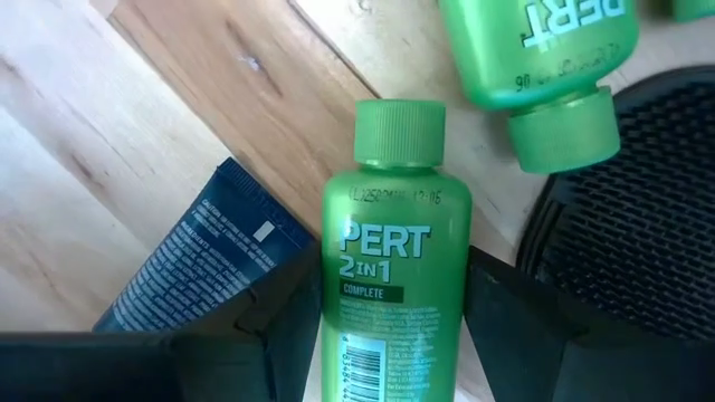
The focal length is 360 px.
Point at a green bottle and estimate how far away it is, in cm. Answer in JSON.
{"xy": [396, 206], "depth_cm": 8.7}
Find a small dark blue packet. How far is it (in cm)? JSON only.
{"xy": [237, 235], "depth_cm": 11.2}
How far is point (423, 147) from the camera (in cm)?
8.9
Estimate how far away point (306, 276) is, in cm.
8.2
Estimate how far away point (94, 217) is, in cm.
11.9
